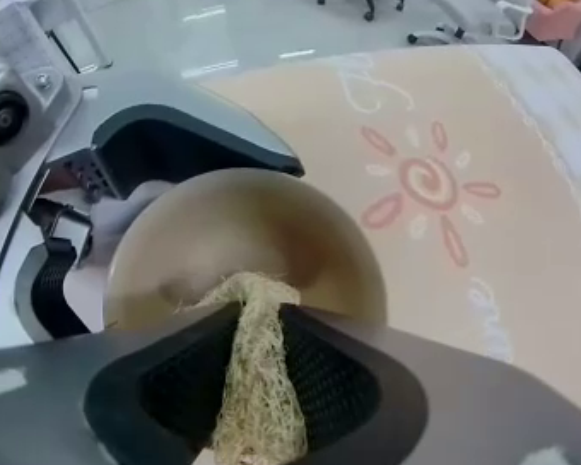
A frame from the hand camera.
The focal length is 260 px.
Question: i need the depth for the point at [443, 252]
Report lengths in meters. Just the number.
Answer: 0.16

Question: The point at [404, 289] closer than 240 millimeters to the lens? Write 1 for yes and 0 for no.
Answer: 1

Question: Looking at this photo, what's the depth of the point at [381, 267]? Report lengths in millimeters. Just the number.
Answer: 157

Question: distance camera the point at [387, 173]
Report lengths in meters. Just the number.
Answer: 0.18

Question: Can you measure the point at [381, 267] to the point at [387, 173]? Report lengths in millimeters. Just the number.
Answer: 66

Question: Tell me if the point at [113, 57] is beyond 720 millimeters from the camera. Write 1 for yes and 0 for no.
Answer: 1

